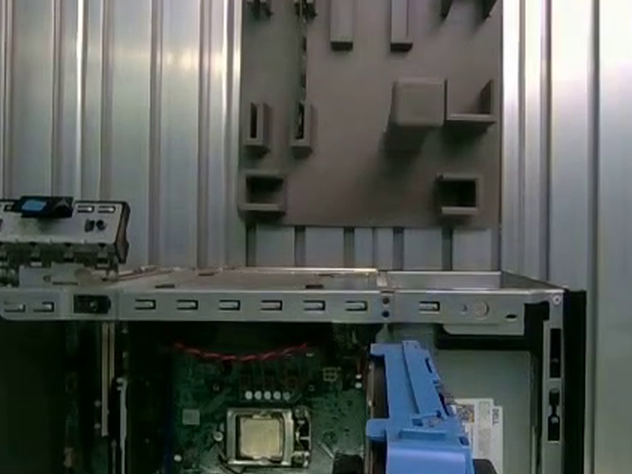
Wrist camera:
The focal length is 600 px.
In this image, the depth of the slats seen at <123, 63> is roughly 0.497m.
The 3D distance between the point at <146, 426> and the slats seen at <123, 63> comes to 0.285m.
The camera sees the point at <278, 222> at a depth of 0.479m.
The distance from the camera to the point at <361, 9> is 0.467m.
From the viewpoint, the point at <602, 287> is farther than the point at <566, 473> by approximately 0.161m.
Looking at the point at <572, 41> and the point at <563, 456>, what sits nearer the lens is the point at <563, 456>.
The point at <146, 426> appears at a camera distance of 0.433m.
